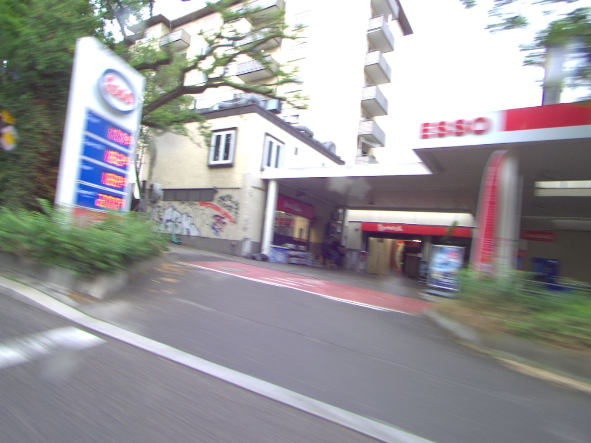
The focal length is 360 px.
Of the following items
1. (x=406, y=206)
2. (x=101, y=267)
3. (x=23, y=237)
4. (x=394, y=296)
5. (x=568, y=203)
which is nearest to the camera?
(x=101, y=267)

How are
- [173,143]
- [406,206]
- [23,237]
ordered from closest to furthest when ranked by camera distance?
[23,237], [173,143], [406,206]

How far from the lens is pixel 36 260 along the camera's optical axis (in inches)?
237

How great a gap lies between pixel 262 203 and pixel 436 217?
1307 cm

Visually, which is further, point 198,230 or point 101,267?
point 198,230

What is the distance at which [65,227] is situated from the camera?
19.3 feet

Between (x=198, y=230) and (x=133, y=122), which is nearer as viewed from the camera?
(x=133, y=122)

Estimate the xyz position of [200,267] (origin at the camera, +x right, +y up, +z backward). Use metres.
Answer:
(-3.04, -1.42, -11.50)

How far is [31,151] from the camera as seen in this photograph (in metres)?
7.67

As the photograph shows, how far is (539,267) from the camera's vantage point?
1560cm

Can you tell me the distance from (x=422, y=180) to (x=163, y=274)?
1233cm

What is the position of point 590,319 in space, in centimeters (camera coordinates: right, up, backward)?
(415, -134, -536)

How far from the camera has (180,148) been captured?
2127 cm

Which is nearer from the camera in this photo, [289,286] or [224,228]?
[289,286]

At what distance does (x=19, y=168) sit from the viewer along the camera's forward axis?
7642 millimetres

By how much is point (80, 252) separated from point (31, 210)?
10.5 ft

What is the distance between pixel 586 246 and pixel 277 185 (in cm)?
1764

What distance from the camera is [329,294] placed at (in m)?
9.62

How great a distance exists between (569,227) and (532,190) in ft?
24.5

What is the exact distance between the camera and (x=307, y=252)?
77.1ft

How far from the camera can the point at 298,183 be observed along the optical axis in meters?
20.6

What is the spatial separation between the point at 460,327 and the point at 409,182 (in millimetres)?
12104

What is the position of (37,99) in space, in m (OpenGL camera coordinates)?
(-5.79, 2.65, -7.95)
